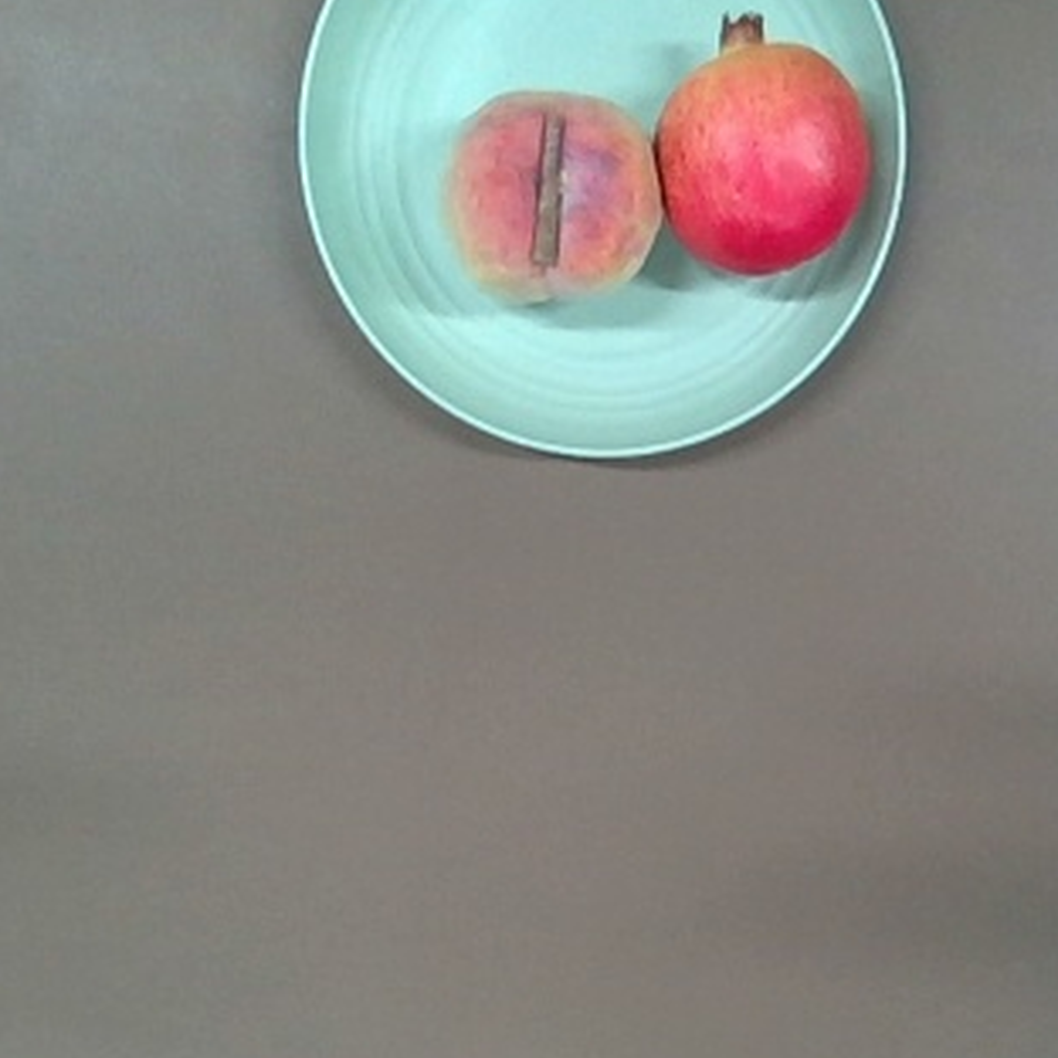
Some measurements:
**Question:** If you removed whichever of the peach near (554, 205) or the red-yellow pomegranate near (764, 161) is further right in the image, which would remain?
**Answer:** the peach

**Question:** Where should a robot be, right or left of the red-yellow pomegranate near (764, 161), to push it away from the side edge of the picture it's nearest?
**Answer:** right

